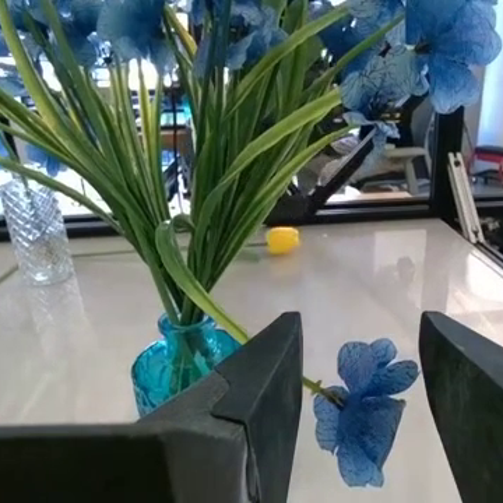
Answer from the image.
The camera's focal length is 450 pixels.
> how do i move the hand so it points straight at the blue blossom at (449, 25), left/right and up/down
Round it.
Right 1 inch / up 3 inches.
> How far sideways must you move the gripper to be aligned with the blue vase at (182, 356)? Round it.
Left 3 inches.
> Up or down in my own frame, to aim at the blue vase at (182, 356)?
Down.
> How far ahead of the fingertips is the blue vase at (182, 356), measured along the gripper's pointing direction? Round it.
4 inches.
> 0.76 inches forward along the gripper axis — would that still leave it short of the blue blossom at (449, 25)? (Y/N)
Y.
